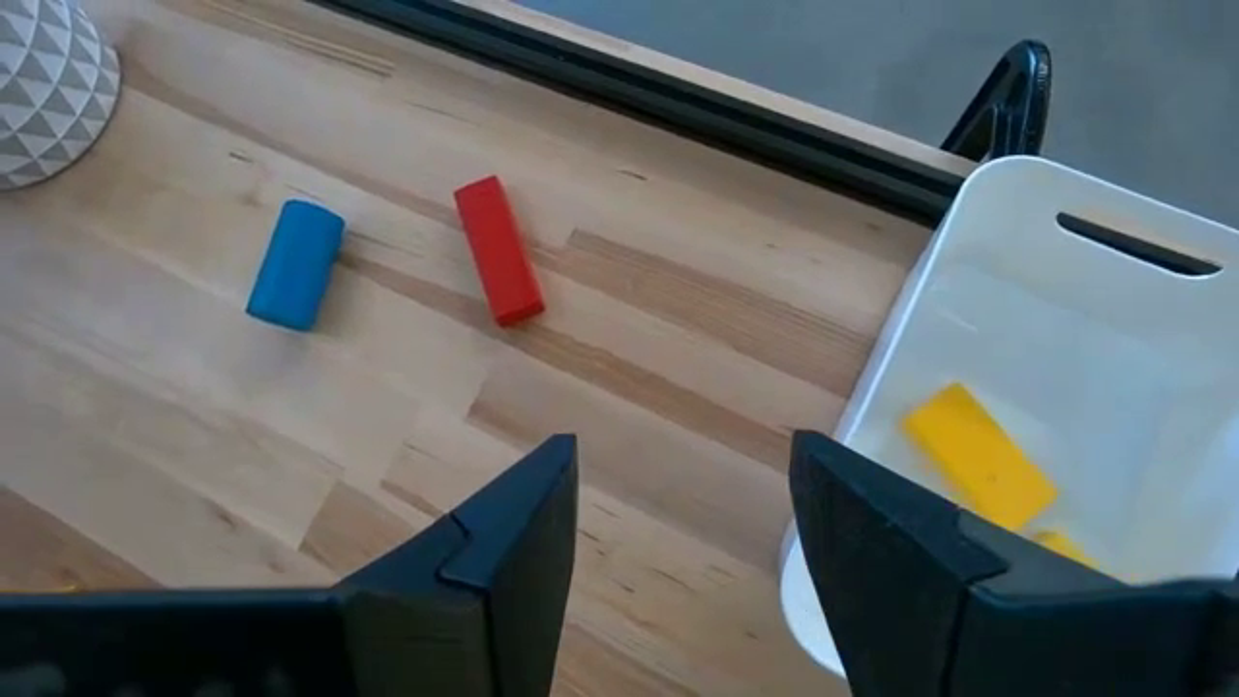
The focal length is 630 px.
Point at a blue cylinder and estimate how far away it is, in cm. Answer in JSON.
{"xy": [297, 262], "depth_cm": 31.7}
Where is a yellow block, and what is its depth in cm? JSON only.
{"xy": [978, 455], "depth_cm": 27.3}
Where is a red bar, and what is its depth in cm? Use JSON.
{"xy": [498, 248], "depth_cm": 31.9}
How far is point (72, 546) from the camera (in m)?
0.32
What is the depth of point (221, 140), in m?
0.37
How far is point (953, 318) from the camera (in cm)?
30.1
